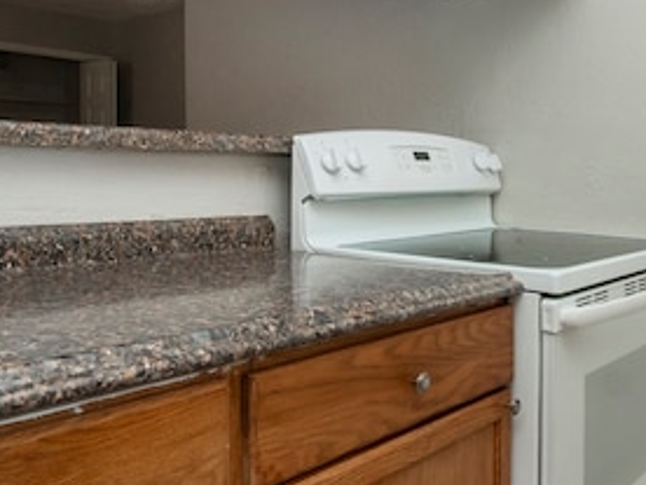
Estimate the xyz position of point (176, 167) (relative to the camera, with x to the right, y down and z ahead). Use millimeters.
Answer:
(-281, -156, 1592)

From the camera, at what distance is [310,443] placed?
970 mm

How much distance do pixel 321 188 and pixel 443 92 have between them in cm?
72

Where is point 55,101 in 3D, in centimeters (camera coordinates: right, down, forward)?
(-195, -108, 612)

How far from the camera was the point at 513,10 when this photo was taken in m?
1.97

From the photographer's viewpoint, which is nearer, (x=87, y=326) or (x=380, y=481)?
(x=87, y=326)

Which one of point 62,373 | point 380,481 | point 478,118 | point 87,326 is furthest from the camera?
point 478,118

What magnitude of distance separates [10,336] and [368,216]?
1.04 m

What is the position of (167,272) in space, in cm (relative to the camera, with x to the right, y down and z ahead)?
(-25, 5, 133)

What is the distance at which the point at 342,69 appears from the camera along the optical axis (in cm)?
247

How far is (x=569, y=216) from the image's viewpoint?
1.89 m

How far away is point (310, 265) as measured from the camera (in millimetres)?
1424

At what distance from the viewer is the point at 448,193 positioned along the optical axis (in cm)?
192

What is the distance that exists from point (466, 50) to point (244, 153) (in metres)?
0.81

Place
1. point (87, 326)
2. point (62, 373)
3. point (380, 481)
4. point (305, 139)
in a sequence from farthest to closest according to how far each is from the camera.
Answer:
point (305, 139) > point (380, 481) > point (87, 326) > point (62, 373)

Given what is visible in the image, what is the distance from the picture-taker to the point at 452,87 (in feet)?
7.04

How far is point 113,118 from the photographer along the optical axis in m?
5.92

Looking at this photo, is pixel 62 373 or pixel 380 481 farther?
pixel 380 481

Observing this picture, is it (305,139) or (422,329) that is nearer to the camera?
(422,329)

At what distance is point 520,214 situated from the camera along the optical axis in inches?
79.2

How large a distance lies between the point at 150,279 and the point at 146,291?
122 millimetres

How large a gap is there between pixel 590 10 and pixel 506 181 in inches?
20.8

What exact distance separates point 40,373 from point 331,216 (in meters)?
1.03
